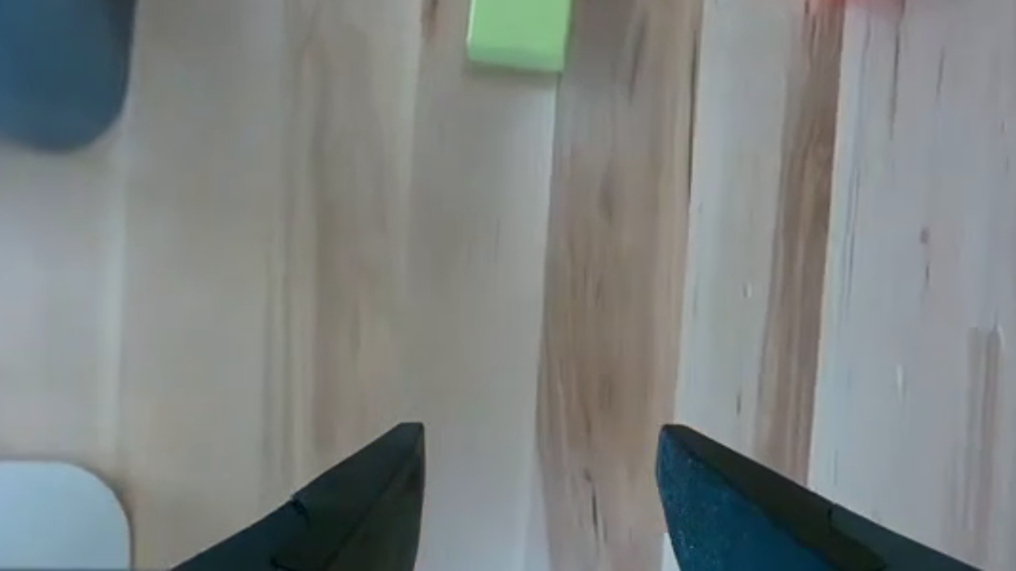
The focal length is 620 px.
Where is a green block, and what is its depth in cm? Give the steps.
Pixel: (505, 48)
Opposite edges: (468, 36), (566, 36)
Size in the image = 566 - 468 = 98 px
Real size ≈ 2.8 cm
Distance = focal length · real size / size in the image = 620 · 2.8 / 98 = 17.7 cm
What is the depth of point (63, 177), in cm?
19.3
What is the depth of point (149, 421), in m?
0.195
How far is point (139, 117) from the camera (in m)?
0.192
